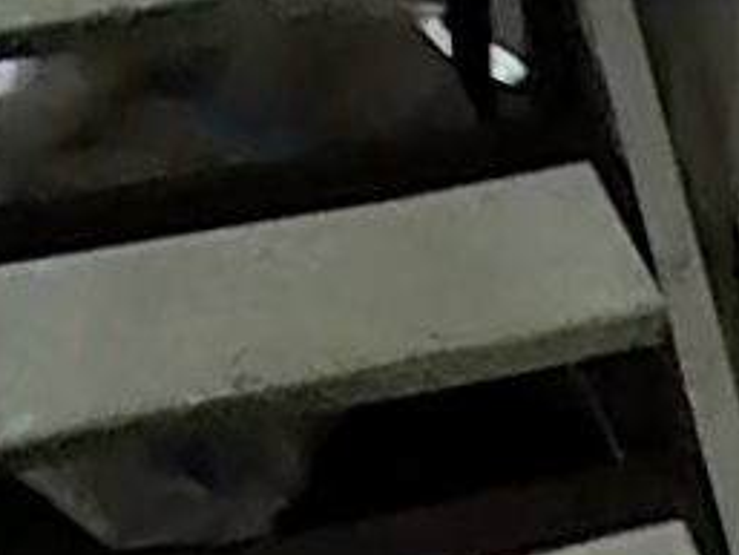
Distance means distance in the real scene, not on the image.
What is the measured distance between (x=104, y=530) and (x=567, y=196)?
53.0 centimetres

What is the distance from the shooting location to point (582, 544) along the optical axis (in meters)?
1.396

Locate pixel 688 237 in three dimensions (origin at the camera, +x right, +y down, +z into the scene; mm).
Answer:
(260, -33, 1394)

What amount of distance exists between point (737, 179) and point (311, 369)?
1.195 feet

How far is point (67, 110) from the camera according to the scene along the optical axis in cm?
168.7

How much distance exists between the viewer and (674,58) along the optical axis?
1360 mm

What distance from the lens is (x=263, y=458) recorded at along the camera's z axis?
5.279ft

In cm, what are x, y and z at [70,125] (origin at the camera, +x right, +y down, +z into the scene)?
(-29.3, -15.0, 169.6)

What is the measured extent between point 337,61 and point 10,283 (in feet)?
1.227

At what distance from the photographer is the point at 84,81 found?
165.3cm

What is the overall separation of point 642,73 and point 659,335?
0.217 metres

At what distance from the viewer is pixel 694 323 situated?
135.9 centimetres

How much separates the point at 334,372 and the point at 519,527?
0.220 meters

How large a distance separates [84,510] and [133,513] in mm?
49

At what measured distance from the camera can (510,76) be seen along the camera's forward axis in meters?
1.898

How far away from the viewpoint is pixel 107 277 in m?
1.341

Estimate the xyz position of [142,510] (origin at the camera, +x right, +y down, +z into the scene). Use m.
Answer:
(-0.208, 0.213, 1.607)

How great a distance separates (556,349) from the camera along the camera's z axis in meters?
1.317
